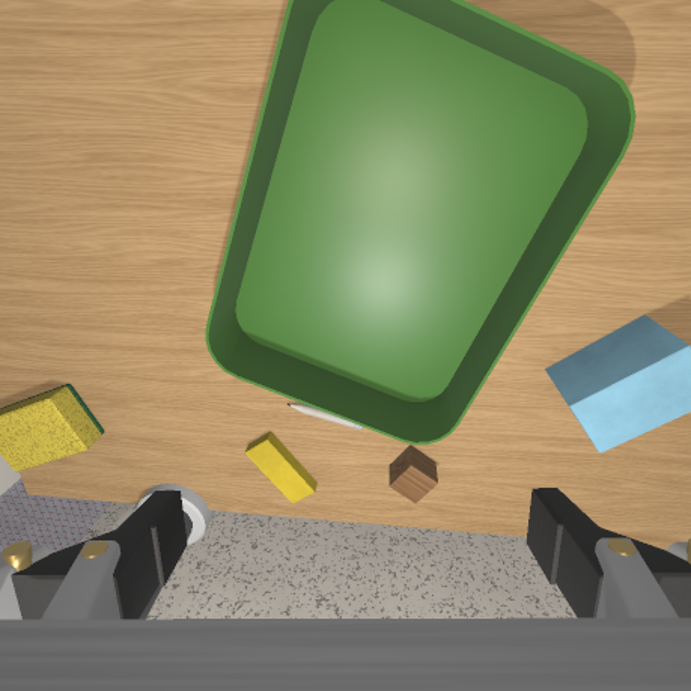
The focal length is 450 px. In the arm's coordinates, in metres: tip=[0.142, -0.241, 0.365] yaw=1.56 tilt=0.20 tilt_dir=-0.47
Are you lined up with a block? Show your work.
Block: at (631, 383)
Where the gripper would land: (386, 249)
Gap right in the image: about 0.202 m
Gap up in the image: about -0.093 m
Image right, in the arm's axes = (cos(yaw), sin(yaw)) = (cos(1.56), sin(1.56)) = (0.011, 1.000)
Image up, in the arm's axes = (-sin(yaw), cos(yaw)) = (-1.000, 0.011)
Move = gap right * image right + gap up * image up = 0.202 * (0.011, 1.000) + (-0.093) * (-1.000, 0.011) = (0.095, 0.201) m
New position = tip + move = (0.142, -0.241) + (0.095, 0.201) = (0.237, -0.040) m
Length of the move = sqrt(0.095^2 + 0.201^2) = 0.222 m
Lined up (within 0.02 m)? 0.222 >= 0.02, so no
